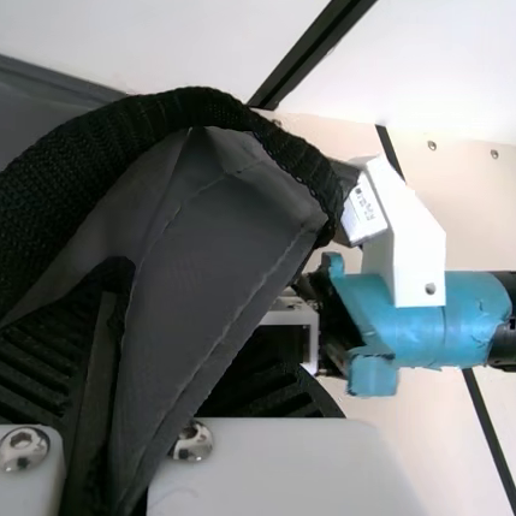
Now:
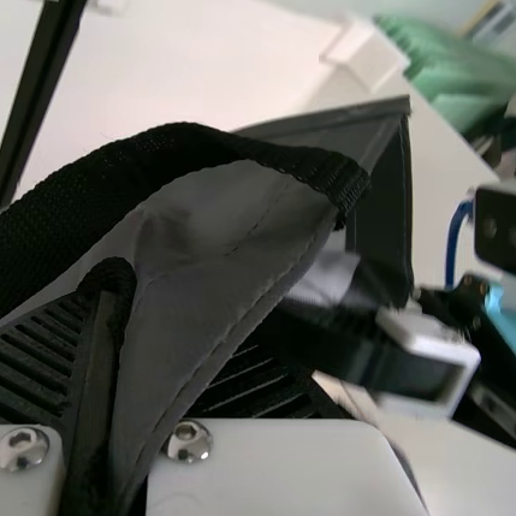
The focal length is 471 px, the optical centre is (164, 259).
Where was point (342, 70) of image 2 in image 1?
out of view
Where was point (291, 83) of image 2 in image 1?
out of view
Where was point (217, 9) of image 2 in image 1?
out of view
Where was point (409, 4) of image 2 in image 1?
out of view
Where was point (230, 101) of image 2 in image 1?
out of view
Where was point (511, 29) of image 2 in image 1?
out of view
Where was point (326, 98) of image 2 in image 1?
out of view
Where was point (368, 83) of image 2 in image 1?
out of view
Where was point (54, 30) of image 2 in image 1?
out of view
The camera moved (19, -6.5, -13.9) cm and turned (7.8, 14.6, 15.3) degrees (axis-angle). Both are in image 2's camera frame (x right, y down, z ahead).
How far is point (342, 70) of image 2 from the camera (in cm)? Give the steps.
Same point in image 1: out of view, so can't triangulate
Depth ≈ 82.5 cm
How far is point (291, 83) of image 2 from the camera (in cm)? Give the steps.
Same point in image 1: out of view, so can't triangulate
Depth ≈ 74.1 cm
